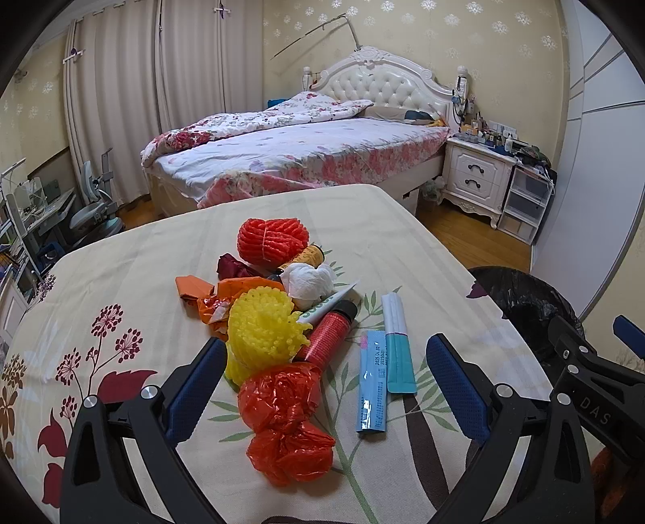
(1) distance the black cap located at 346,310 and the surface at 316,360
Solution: 0.05m
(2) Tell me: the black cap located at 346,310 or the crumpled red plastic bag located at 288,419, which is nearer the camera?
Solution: the crumpled red plastic bag
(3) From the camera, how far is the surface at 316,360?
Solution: 0.16m
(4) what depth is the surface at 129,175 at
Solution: 1.91m
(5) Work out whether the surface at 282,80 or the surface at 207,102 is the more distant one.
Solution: the surface at 282,80
